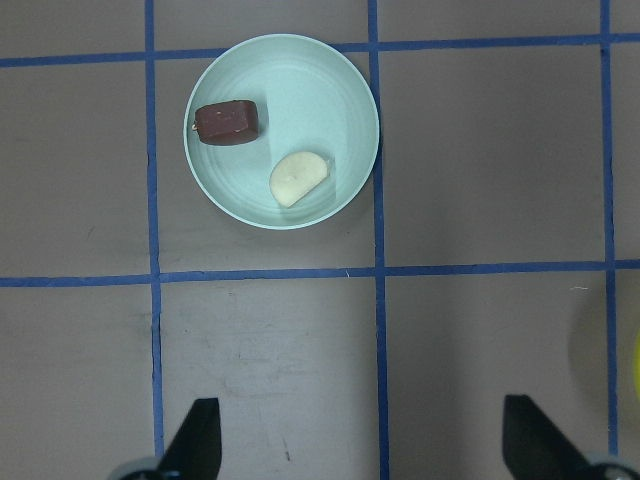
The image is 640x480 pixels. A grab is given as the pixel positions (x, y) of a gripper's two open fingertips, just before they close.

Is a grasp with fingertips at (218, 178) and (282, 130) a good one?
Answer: No

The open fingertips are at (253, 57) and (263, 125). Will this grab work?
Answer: No

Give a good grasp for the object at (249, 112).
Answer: [[224, 100], [233, 155]]

